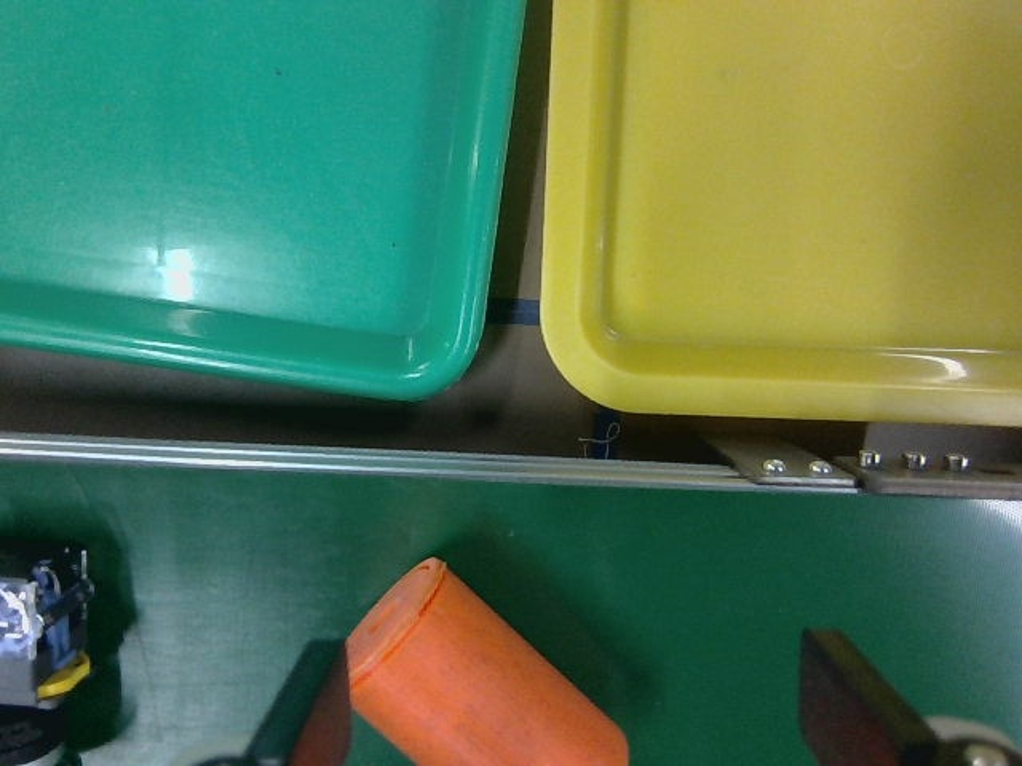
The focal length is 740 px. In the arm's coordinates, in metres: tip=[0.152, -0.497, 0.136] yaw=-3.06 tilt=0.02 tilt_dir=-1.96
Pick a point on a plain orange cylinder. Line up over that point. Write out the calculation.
Plain orange cylinder: pixel (478, 685)
Spot straight below the gripper: (550, 549)
Offset right in the picture ≈ -0.021 m
Offset up in the picture ≈ -0.022 m
Picture right, in the arm's axes = (cos(yaw), sin(yaw)) = (cos(-3.06), sin(-3.06)) = (-0.997, -0.082)
Picture up, in the arm's axes = (-sin(yaw), cos(yaw)) = (0.082, -0.997)
Move = offset right × picture right + offset up × picture up = -0.021 × (-0.997, -0.082) + (-0.022) × (0.082, -0.997) = (0.019, 0.024) m
New position = tip + move = (0.152, -0.497) + (0.019, 0.024) = (0.171, -0.473) m
Distance to move = √(0.019² + 0.024²) = 0.031 m
Already lined up (within 0.02 m)? 0.031 ≥ 0.02, so no
